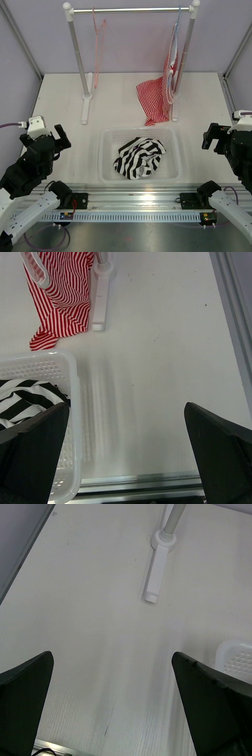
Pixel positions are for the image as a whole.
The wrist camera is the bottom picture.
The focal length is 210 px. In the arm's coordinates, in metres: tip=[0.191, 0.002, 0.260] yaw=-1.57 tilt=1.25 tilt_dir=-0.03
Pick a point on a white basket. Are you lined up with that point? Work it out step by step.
White basket: pixel (248, 661)
Spot straight below the gripper: (104, 691)
Gap right in the image ≈ 0.251 m
Gap up in the image ≈ 0.049 m
Image right, in the arm's axes = (cos(yaw), sin(yaw)) = (cos(-1.57), sin(-1.57)) = (0.001, -1.000)
Image up, in the arm's axes = (-sin(yaw), cos(yaw)) = (1.000, 0.001)
Move = gap right × image right + gap up × image up = 0.251 × (0.001, -1.000) + 0.049 × (1.000, 0.001) = (0.049, -0.251) m
New position = tip + move = (0.191, 0.002) + (0.049, -0.251) = (0.240, -0.249) m
Distance to move = √(0.049² + (-0.251)²) = 0.256 m
Lined up (within 0.02 m)? 0.256 ≥ 0.02, so no
